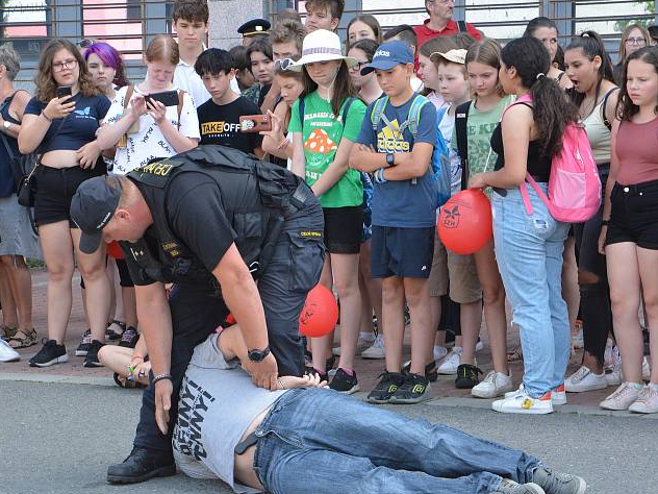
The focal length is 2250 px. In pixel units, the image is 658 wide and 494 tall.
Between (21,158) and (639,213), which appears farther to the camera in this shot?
(21,158)

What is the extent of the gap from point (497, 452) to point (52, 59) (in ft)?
25.6

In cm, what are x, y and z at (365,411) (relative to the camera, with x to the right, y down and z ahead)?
(14, 63, 870)

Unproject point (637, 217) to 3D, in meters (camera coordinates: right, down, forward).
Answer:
(1.65, -0.16, 12.01)

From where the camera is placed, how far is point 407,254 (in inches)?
505

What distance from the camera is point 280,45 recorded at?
616 inches

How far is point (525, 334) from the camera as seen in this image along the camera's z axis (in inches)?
476

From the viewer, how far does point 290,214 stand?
31.9 ft

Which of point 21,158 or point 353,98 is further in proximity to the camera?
point 21,158

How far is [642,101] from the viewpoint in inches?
469

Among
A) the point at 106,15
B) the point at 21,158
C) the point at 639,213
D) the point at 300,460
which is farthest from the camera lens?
the point at 106,15

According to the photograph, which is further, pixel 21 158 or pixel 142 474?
pixel 21 158

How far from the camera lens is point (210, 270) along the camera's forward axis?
868cm

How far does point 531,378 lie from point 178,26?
19.0ft

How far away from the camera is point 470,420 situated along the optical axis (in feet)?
39.0

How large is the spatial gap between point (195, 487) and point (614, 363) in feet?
16.9

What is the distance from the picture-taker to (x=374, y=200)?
518 inches

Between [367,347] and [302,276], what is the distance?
21.2 feet

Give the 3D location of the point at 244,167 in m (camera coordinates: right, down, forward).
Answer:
(-0.35, -0.33, 9.36)

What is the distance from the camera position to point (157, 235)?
8.88 m

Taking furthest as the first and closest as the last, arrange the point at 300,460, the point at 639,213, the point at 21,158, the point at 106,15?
the point at 106,15, the point at 21,158, the point at 639,213, the point at 300,460

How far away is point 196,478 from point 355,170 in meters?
4.07

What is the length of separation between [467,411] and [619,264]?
1.15 meters
